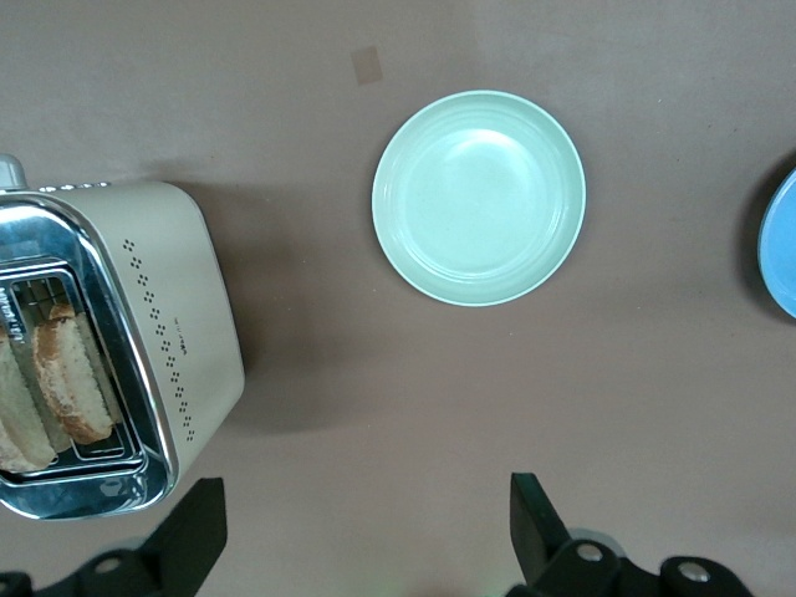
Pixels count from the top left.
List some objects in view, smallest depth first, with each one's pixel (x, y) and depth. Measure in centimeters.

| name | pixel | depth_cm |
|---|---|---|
| bread slice | [67, 382] | 30.9 |
| bread slice | [59, 311] | 32.7 |
| bread slice | [25, 444] | 32.9 |
| white toaster | [139, 263] | 35.3 |
| mint green plate | [478, 199] | 46.6 |

